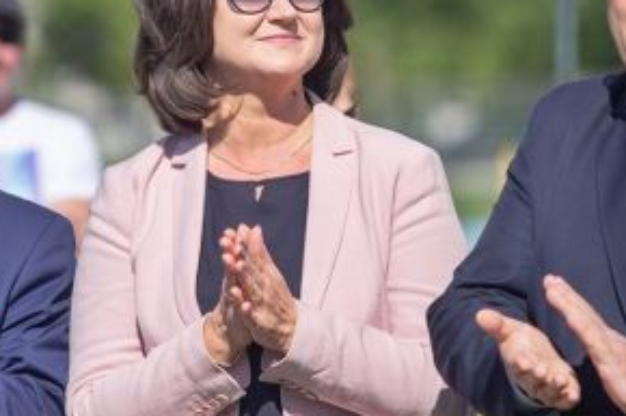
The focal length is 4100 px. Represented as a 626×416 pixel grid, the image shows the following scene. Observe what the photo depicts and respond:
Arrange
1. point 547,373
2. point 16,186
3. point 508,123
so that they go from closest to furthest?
1. point 547,373
2. point 16,186
3. point 508,123

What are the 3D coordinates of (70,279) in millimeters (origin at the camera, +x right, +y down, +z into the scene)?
(-453, 133, 7644)

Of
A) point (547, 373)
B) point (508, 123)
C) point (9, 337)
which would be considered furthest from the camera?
point (508, 123)

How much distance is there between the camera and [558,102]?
23.3 ft

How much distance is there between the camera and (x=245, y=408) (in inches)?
285

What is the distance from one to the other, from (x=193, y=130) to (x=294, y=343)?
0.92m

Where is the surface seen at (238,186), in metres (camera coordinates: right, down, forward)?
(-0.14, -0.04, 7.59)

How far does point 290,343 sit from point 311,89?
3.64 ft

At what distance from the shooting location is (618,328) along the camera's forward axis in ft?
21.5

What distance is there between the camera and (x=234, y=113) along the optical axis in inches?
302

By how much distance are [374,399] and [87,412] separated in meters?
0.53

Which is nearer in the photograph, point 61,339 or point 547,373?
point 547,373

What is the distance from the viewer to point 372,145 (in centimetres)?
754

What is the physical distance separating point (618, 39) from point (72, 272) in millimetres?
1299

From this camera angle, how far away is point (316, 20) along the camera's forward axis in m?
7.62

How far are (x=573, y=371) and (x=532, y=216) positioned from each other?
1.66 ft

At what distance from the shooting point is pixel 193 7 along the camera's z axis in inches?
300

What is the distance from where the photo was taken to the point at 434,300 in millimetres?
7136

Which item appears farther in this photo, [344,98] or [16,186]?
[16,186]

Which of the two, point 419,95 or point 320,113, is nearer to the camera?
point 320,113

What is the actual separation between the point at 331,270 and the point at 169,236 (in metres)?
0.36

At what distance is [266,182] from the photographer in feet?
24.8

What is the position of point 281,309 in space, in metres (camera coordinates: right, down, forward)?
(-0.05, 0.17, 6.87)
